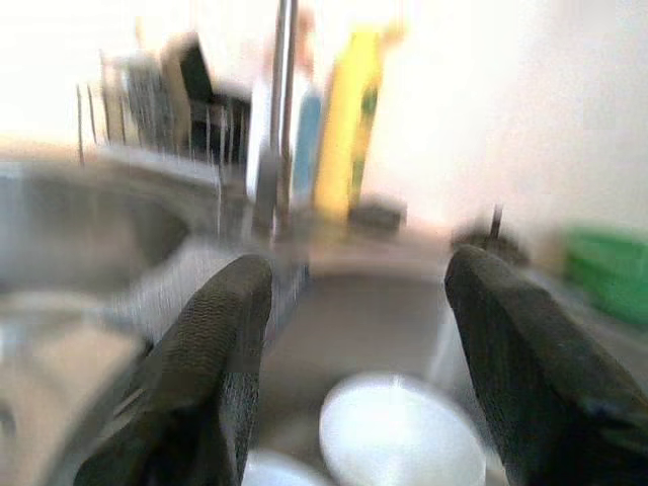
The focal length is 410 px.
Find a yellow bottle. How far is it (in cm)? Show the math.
Location: (358, 66)
Edge pixels: (328, 216), (370, 28)
Size in the image = sqrt((370 - 328)**2 + (216 - 28)**2) = 193 px
True size ~ 18.7 cm
Distance = focal length * true size / size in the image = 410 * 18.7 / 193 = 39.7 cm
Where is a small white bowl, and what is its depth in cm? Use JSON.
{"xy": [390, 430], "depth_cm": 34.2}
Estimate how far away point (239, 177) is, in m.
0.426
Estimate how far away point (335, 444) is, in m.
0.323
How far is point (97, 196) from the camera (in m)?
0.430
